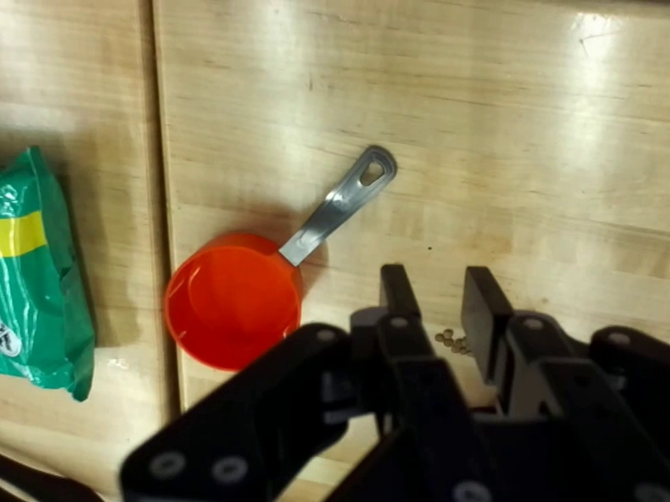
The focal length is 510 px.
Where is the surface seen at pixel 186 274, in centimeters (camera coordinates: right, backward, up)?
(-8.1, -28.2, -1.3)

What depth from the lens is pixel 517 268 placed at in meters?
0.279

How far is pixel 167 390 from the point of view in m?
0.383

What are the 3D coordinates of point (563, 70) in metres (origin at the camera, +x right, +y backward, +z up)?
(0.104, -0.232, 0.083)

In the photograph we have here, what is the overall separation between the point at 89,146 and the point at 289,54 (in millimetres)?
132

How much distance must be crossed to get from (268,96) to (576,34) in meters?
0.148

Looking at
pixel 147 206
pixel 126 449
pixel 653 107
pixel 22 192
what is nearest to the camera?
pixel 653 107

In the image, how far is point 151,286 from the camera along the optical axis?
1.102ft

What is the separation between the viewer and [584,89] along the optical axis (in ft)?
0.766

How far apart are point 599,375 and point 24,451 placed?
1.617ft

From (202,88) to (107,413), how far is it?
0.893 feet

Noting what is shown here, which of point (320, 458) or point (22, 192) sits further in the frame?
point (320, 458)

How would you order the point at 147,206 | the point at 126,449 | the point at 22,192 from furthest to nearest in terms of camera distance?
the point at 126,449, the point at 147,206, the point at 22,192

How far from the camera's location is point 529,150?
0.250m

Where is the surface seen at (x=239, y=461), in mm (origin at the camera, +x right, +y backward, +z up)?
(-16, -85, -35)

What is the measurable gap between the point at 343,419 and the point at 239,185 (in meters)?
0.192

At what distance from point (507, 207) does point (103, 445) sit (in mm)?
368

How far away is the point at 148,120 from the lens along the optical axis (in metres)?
0.283

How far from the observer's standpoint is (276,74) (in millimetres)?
258

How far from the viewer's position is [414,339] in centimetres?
12.1

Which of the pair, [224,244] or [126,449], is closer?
[224,244]

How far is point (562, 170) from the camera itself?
0.251 meters

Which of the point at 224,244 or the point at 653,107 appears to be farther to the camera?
the point at 224,244
